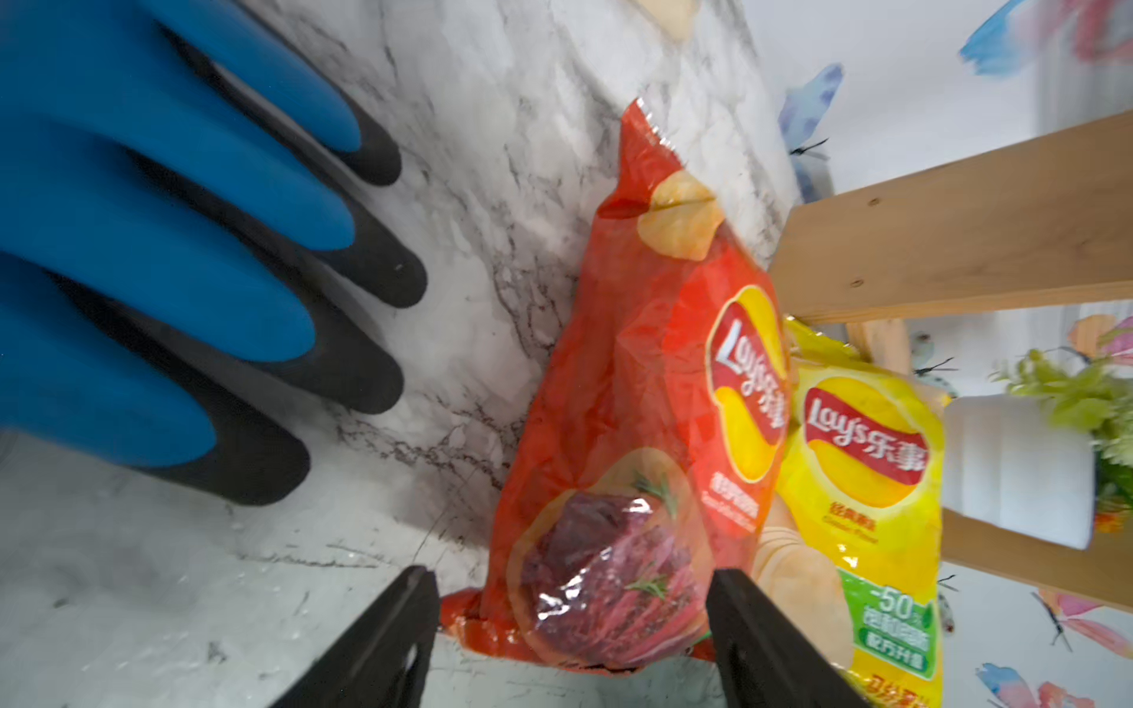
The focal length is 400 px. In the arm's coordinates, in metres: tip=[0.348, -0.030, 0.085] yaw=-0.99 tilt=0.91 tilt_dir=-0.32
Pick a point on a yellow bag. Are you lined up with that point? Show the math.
Yellow bag: pixel (847, 564)
Spot straight below the gripper: (496, 546)
Gap right in the image: about 0.188 m
Gap up in the image: about -0.047 m
Image right, in the arm's axes = (cos(yaw), sin(yaw)) = (cos(-0.99), sin(-0.99)) = (0.549, -0.836)
Image up, in the arm's axes = (-sin(yaw), cos(yaw)) = (0.836, 0.549)
Move = gap right * image right + gap up * image up = 0.188 * (0.549, -0.836) + (-0.047) * (0.836, 0.549) = (0.064, -0.183) m
New position = tip + move = (0.348, -0.030) + (0.064, -0.183) = (0.412, -0.213) m
Distance to move = sqrt(0.064^2 + (-0.183)^2) = 0.194 m
Lined up (within 0.02 m)? 0.194 >= 0.02, so no
